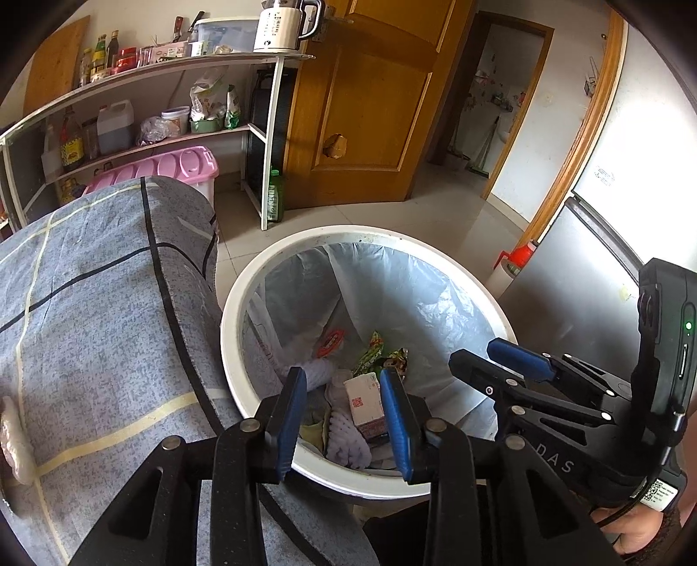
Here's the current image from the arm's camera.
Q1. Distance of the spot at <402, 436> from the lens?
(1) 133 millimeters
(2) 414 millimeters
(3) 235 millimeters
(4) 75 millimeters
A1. (4) 75 millimeters

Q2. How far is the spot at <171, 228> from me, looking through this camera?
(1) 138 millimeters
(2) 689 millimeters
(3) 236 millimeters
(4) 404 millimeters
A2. (3) 236 millimeters

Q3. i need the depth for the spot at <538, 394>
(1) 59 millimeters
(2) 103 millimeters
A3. (2) 103 millimeters

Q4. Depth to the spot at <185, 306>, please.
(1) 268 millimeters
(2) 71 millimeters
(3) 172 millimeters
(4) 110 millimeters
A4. (3) 172 millimeters

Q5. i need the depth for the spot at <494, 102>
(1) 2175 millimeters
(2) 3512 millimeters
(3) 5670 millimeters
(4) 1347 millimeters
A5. (1) 2175 millimeters

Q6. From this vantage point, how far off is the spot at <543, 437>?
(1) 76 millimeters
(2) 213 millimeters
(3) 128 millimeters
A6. (1) 76 millimeters

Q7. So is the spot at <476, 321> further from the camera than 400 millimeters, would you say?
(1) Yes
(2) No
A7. (2) No

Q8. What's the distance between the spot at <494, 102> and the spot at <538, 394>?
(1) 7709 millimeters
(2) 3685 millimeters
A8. (2) 3685 millimeters

